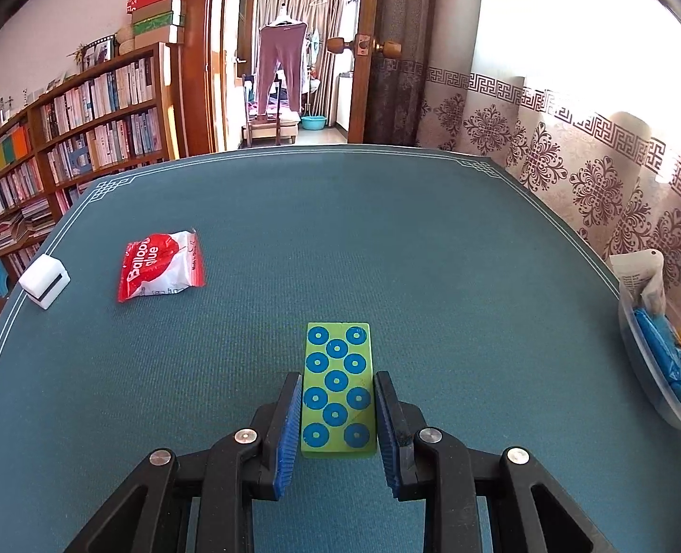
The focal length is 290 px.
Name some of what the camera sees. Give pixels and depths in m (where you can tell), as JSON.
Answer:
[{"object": "teal table", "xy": [387, 236], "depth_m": 0.273}, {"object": "clear bin", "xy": [657, 388]}, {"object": "bookshelf", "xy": [78, 132]}, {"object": "open doorway", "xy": [287, 61], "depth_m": 2.006}, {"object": "small white box", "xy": [44, 281]}]

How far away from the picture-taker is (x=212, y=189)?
1.080 ft

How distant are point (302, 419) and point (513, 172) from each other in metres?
0.647

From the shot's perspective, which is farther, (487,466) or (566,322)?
(566,322)

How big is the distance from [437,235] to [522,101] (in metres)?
0.486

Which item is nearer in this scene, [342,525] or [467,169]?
[342,525]

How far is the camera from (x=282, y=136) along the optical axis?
3054 mm

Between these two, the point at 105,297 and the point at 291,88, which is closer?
the point at 105,297

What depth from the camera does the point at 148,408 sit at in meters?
0.133

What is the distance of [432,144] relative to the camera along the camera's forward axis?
83.5 centimetres

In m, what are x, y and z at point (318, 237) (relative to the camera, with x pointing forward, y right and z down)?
(0.264, -0.020, -0.036)

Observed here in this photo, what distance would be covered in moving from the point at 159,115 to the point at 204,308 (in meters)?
1.176

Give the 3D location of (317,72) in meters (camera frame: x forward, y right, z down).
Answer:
(3.562, -0.338, -3.021)

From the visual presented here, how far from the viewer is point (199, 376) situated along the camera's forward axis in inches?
6.06

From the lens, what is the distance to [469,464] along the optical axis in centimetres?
6.1

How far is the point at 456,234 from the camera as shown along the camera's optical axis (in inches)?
11.45

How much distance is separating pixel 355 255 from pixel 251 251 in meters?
0.089

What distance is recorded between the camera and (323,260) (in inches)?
9.47
